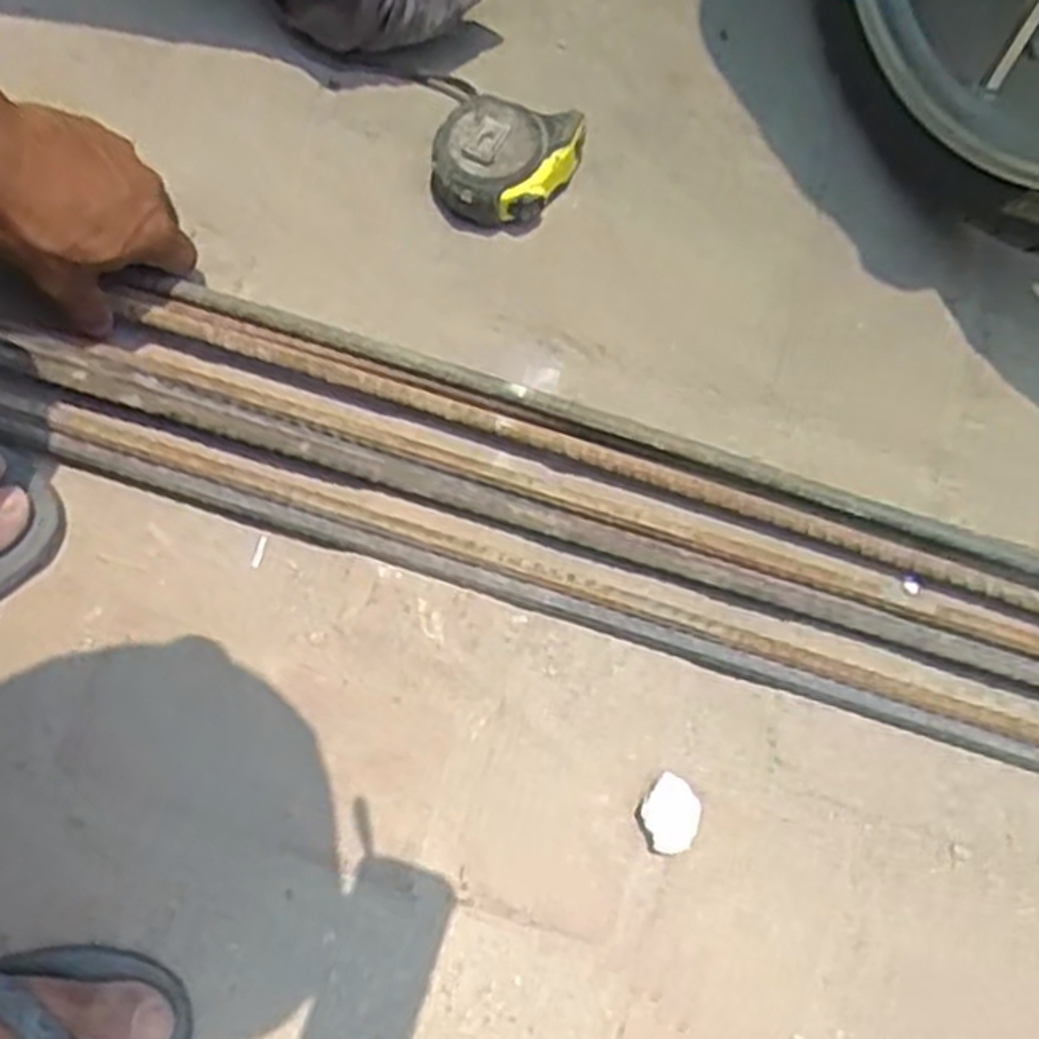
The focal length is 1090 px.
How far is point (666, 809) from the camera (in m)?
0.562
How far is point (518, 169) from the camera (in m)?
0.630
